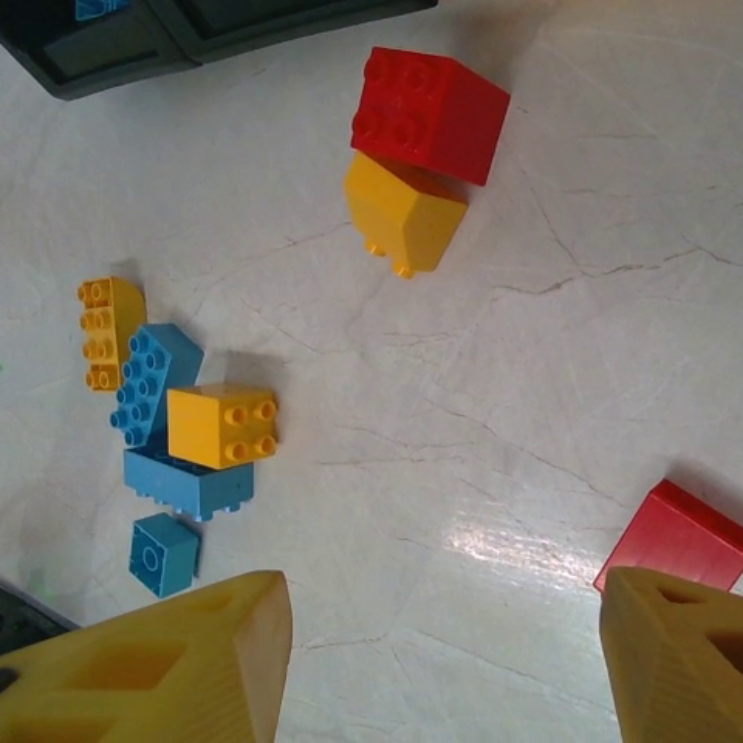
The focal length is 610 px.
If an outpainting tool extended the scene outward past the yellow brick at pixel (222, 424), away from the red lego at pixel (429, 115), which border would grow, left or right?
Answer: left
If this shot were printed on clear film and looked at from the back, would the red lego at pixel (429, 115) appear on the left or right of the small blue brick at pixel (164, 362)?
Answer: left
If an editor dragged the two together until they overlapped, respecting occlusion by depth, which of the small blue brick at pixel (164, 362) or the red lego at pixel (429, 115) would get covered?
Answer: the small blue brick
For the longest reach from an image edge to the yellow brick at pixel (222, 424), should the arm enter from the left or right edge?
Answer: right
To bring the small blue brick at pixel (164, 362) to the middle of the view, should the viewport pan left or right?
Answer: left
